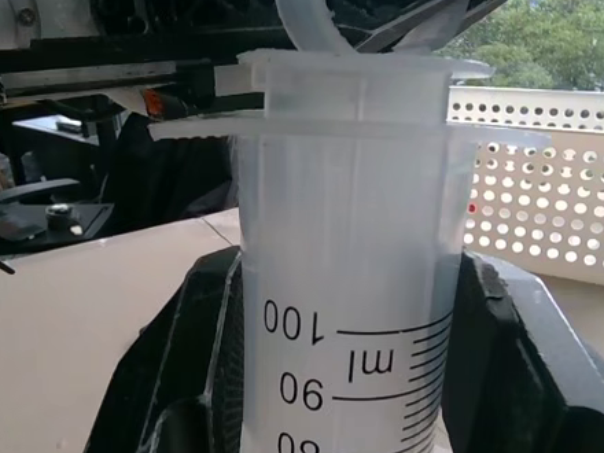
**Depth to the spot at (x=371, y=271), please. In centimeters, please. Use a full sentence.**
The depth of the spot at (x=371, y=271) is 7.7cm.

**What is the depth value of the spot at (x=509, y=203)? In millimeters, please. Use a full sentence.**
From the lens, the spot at (x=509, y=203) is about 428mm away.

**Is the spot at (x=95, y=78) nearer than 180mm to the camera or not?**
yep

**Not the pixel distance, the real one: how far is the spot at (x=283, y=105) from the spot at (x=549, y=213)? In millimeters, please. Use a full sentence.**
The distance of the spot at (x=283, y=105) from the spot at (x=549, y=213) is about 391mm.

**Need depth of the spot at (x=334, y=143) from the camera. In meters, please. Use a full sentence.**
The z-distance from the camera to the spot at (x=334, y=143) is 0.073m.

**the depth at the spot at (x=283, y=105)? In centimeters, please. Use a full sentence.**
Measured from the camera, the spot at (x=283, y=105) is 7.5cm away.

